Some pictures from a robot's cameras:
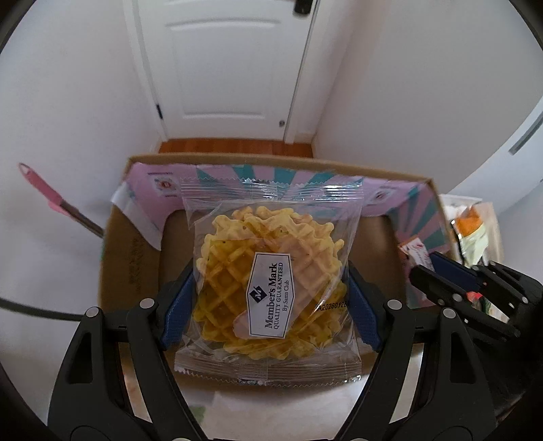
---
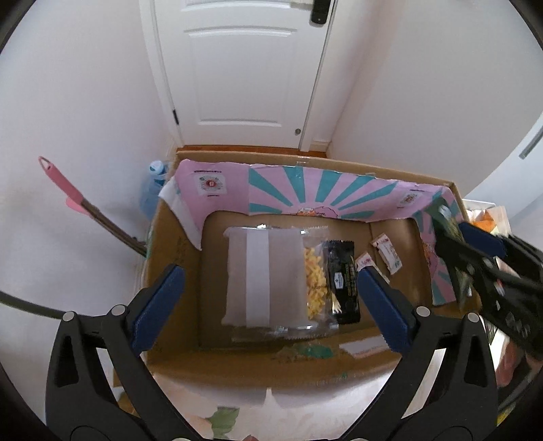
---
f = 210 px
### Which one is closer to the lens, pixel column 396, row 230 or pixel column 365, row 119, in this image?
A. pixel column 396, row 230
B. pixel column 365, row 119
A

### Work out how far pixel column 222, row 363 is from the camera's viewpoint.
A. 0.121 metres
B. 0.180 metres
A

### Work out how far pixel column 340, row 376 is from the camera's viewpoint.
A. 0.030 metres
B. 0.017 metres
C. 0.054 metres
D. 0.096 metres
D

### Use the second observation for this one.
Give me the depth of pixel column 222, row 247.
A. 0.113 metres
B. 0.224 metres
B

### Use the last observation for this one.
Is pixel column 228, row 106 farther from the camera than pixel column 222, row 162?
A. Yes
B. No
A

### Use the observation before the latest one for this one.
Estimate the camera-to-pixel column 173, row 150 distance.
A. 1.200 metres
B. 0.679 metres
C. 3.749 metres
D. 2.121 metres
A

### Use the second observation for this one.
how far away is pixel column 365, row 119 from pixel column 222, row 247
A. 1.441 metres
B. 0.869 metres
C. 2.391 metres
B

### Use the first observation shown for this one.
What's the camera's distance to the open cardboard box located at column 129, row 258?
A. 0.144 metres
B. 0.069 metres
A

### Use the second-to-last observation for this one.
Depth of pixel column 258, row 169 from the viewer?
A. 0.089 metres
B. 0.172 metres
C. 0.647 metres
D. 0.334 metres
B

